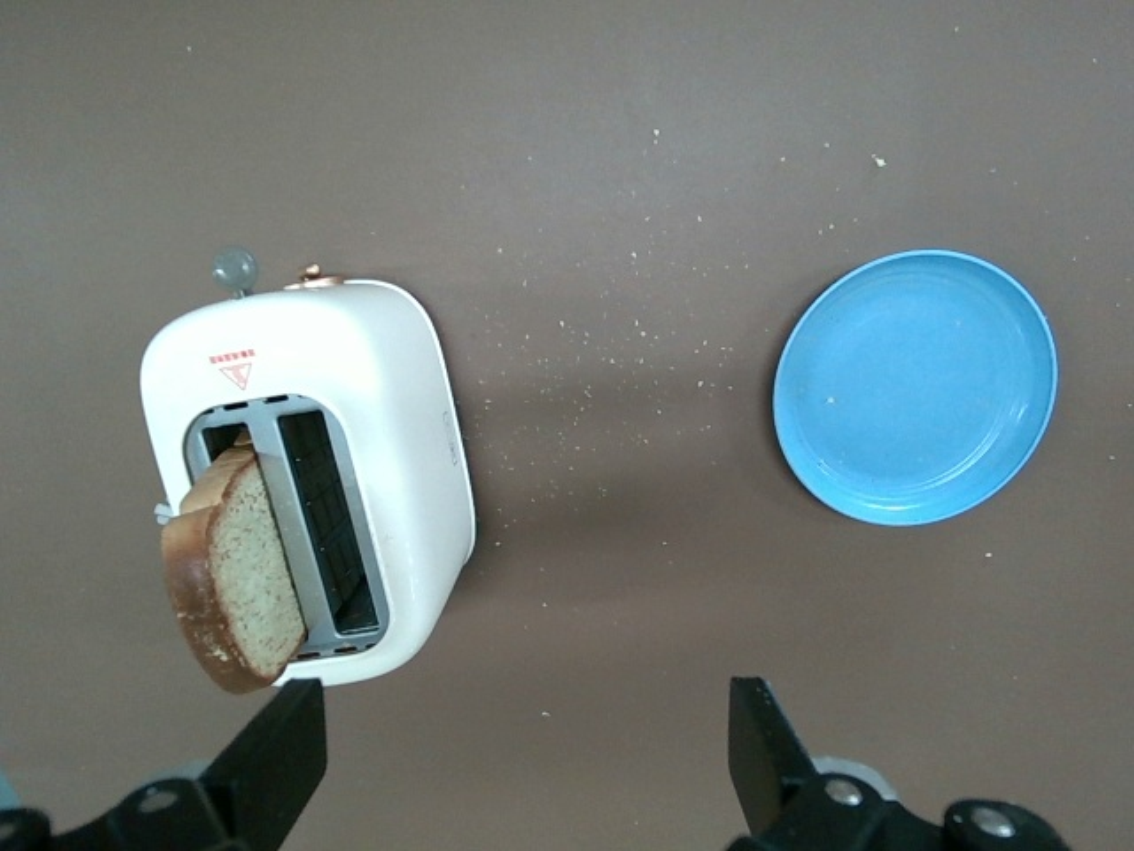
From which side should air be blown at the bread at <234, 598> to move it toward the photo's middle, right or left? Left
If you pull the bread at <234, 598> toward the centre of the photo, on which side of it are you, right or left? Right
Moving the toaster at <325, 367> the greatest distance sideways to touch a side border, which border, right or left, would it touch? Right
